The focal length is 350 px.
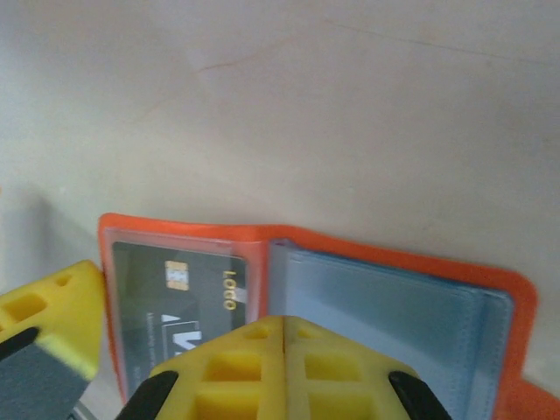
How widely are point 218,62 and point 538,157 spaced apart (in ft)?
0.328

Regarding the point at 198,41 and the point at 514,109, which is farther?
the point at 198,41

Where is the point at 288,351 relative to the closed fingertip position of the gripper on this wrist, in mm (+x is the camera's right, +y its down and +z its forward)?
(1, -4, -23)

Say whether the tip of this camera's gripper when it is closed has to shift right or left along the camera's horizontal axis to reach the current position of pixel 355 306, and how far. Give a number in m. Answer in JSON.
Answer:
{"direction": "right", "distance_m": 0.024}

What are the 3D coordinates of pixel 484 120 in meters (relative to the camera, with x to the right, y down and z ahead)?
(0.050, -0.022, 0.083)

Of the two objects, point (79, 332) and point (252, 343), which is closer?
point (252, 343)

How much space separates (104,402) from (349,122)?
0.247 metres

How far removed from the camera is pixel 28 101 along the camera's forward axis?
0.196m

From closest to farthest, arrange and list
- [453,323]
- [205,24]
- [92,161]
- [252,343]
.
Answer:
[252,343] < [453,323] < [205,24] < [92,161]

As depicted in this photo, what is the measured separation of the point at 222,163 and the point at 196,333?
0.065 metres

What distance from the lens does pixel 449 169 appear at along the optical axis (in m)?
0.089

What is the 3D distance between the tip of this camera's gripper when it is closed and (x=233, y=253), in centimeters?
3.7

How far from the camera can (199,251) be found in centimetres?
12.3

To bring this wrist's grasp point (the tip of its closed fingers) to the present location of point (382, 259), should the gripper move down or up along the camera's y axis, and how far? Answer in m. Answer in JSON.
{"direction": "up", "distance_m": 0.019}

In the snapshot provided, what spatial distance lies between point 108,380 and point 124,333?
0.108 metres

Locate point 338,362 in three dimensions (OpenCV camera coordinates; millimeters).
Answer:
(13, 32, 72)

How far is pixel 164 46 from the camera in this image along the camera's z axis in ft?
0.434

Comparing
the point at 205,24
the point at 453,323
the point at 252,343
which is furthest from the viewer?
the point at 205,24

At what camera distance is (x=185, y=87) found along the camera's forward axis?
5.17 inches

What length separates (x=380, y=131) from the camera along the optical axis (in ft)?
0.317

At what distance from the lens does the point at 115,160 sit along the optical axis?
0.539ft

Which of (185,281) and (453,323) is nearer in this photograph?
(453,323)

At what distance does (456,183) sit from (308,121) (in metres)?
0.046

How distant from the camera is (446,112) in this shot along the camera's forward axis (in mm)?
87

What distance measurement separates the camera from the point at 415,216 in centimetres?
9.7

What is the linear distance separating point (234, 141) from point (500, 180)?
8.3 cm

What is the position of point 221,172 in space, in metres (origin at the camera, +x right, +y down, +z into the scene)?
(-0.021, -0.014, 0.131)
